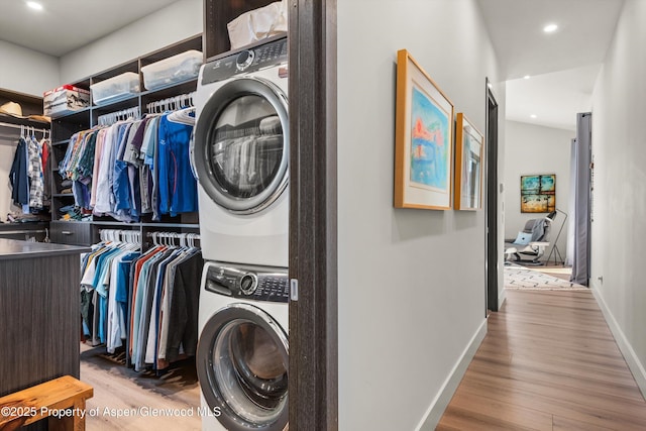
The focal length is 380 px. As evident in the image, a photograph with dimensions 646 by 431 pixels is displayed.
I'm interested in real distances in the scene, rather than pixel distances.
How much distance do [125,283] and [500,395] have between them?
248cm

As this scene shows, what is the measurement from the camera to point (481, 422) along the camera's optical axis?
1957 millimetres

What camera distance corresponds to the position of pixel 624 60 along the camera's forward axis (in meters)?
2.97

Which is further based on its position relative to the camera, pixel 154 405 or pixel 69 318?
pixel 154 405

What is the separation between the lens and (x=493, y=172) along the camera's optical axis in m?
4.04

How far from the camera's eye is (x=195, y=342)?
94.3 inches

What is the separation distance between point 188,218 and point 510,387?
243 centimetres

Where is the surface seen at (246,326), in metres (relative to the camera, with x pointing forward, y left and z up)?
(1.62, 0.32, -0.47)

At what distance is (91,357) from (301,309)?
2581mm

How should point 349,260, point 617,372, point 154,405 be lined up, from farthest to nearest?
point 617,372
point 154,405
point 349,260

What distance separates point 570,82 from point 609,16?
2.40m

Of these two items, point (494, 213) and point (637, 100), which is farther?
point (494, 213)

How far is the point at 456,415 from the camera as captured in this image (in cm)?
202

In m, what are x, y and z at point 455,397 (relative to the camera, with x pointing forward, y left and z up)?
(2.22, -0.77, -1.06)

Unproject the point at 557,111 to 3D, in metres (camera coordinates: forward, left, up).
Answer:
(6.98, -4.29, 1.90)

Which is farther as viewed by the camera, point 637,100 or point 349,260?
point 637,100

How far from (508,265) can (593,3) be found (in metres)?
5.56

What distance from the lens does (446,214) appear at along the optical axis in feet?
6.89

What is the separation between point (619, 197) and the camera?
310cm

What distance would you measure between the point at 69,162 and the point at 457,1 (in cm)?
316

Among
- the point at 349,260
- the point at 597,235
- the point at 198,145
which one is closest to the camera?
the point at 349,260

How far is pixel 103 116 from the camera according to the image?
3.38 meters

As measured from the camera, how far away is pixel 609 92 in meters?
3.74
